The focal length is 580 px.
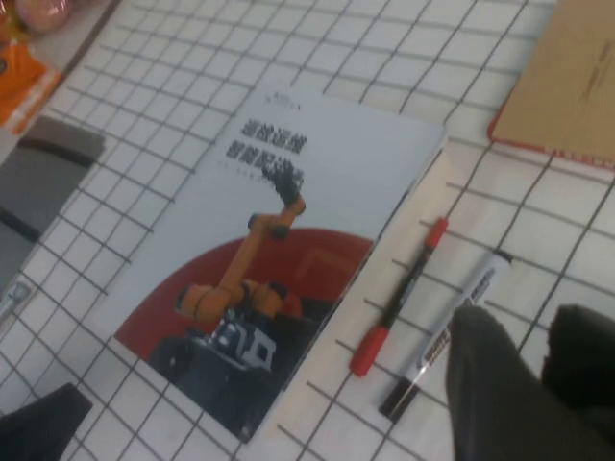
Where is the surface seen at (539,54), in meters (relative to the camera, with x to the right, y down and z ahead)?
(0.186, -0.143, 0.455)

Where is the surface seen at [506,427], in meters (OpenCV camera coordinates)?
(0.024, 0.022, 0.067)

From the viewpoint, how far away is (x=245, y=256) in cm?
48.4

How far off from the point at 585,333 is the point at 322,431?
0.353 m

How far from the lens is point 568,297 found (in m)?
0.389

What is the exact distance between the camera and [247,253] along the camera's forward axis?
0.486 meters

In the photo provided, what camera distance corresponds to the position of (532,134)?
0.435 metres

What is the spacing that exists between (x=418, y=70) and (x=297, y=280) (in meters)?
0.240

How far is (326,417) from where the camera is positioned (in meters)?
0.432

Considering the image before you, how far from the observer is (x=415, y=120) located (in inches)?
18.43

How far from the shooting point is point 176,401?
19.77 inches

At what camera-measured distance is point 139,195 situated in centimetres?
65.5

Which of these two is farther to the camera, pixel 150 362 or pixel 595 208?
pixel 150 362

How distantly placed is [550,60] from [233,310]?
313 millimetres

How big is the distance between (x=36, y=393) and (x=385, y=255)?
1.262ft

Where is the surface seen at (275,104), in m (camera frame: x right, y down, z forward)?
(-0.023, -0.128, 0.558)

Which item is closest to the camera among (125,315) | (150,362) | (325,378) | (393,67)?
(325,378)

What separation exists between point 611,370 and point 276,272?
0.375 m

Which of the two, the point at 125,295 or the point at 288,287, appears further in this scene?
the point at 125,295

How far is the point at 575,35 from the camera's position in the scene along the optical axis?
1.469 ft

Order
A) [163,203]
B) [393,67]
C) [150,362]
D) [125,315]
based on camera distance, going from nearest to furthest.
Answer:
1. [150,362]
2. [125,315]
3. [393,67]
4. [163,203]

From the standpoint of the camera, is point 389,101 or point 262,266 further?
point 389,101

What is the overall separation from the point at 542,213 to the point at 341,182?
153 millimetres
